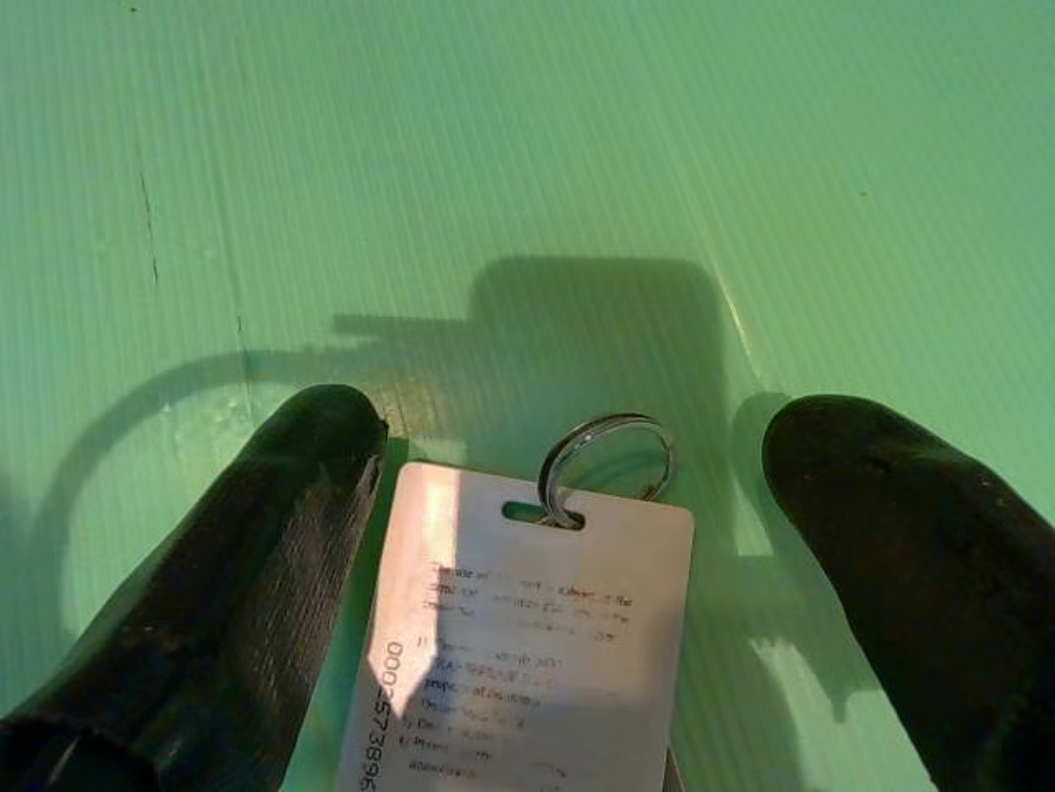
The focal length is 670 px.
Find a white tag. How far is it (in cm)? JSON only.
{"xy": [529, 644], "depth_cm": 9.7}
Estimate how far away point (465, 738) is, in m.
0.09
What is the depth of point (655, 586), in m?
0.10
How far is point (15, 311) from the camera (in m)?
0.12
